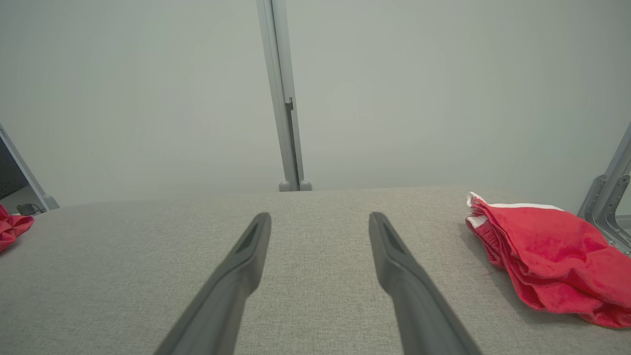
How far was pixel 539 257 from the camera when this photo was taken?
23.9cm

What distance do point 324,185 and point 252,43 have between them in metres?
0.458

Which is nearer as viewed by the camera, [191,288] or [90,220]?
[191,288]

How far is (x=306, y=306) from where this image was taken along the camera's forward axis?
0.248 metres

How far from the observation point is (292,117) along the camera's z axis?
28.39 inches

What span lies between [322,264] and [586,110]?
87.7cm

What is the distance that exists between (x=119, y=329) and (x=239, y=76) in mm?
642

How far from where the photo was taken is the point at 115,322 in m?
0.248

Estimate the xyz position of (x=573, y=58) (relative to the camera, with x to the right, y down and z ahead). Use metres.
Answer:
(0.655, -0.352, 0.577)

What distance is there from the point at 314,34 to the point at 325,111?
0.191 meters

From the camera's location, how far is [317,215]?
396 mm

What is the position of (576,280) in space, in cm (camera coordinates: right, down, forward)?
(24.5, 7.8, 21.6)

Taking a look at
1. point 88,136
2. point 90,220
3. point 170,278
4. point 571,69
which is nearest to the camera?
point 170,278

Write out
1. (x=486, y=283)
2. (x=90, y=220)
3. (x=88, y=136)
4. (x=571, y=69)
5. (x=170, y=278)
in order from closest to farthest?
1. (x=486, y=283)
2. (x=170, y=278)
3. (x=90, y=220)
4. (x=571, y=69)
5. (x=88, y=136)

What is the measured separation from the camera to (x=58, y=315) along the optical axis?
0.852 feet

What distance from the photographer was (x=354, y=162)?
77.5 cm

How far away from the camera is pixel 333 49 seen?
2.044 feet

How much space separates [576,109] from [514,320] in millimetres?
764

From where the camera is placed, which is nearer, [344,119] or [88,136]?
[344,119]

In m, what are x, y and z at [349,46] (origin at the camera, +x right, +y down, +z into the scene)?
(0.087, -0.386, 0.615)

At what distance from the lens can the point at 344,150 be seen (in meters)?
0.757

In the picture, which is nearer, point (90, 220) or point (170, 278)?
point (170, 278)

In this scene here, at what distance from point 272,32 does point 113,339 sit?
0.692 meters
